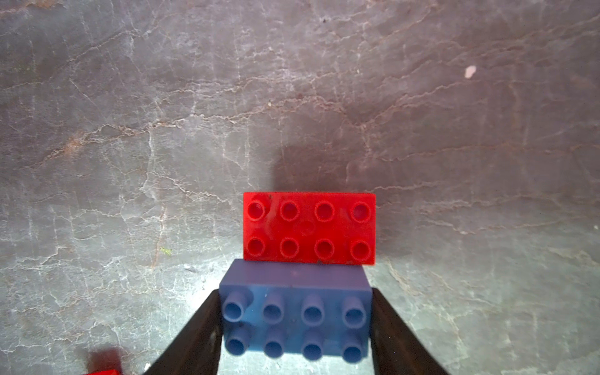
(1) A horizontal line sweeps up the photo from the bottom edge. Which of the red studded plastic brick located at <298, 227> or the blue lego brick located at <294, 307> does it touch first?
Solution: the blue lego brick
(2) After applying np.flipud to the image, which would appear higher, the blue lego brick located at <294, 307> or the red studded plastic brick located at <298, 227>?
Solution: the blue lego brick
